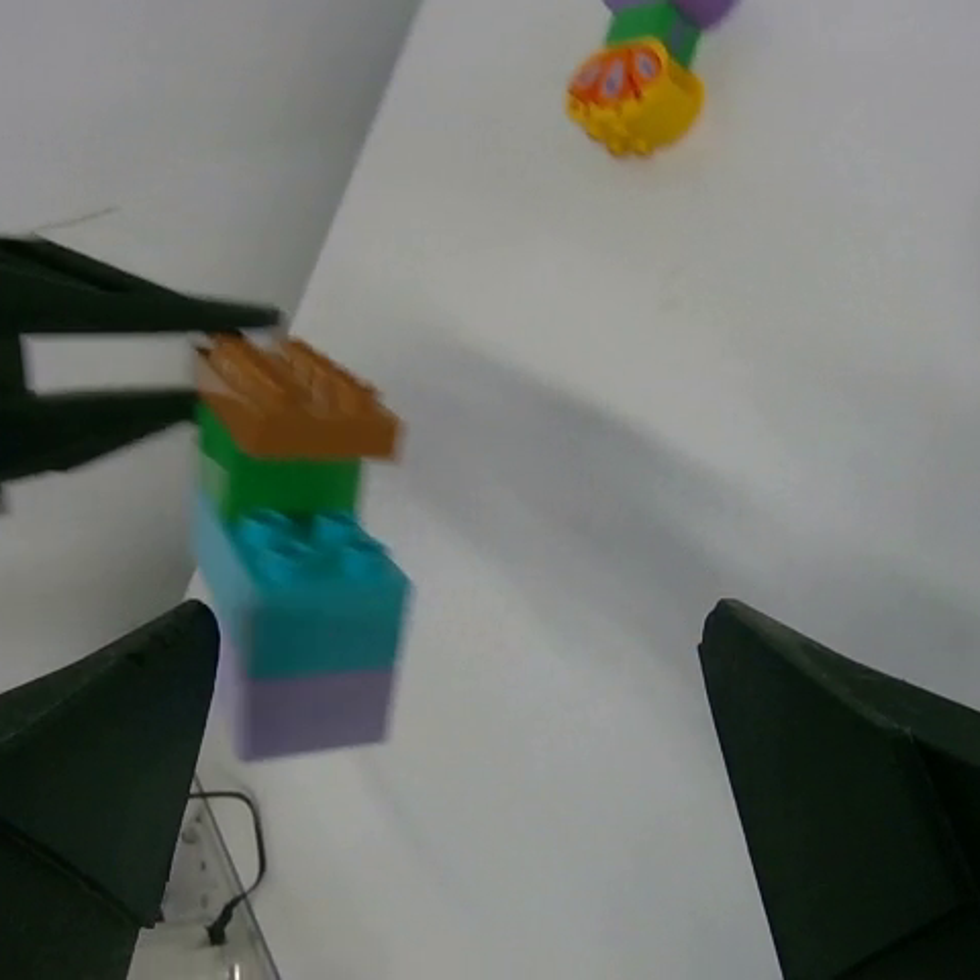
Question: If a hand at the photo's centre retreats from the green brick @ column 243, row 484, does it go right or left?
Answer: right

Question: Seen from the wrist camera, should the robot steer its gripper left or right to retreat from the green brick @ column 243, row 484?
Answer: right

